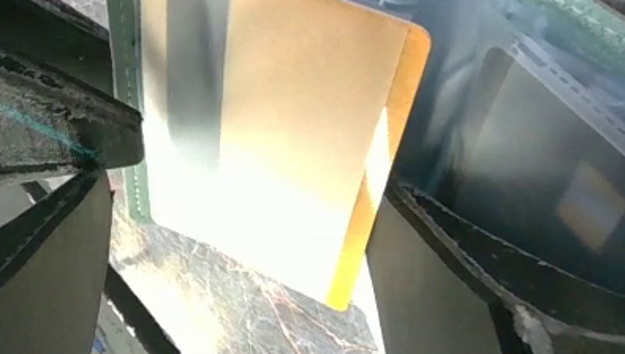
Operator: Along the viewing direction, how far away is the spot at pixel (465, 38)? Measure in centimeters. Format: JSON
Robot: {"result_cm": 11.4}
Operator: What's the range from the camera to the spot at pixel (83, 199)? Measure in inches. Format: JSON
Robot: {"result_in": 4.7}
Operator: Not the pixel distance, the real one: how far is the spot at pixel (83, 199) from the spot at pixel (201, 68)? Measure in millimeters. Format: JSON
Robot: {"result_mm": 33}
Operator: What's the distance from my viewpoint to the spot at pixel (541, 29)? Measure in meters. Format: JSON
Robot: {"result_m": 0.107}
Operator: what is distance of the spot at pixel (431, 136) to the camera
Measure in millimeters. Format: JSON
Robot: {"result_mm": 126}
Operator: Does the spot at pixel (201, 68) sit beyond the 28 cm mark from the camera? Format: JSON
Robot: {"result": false}
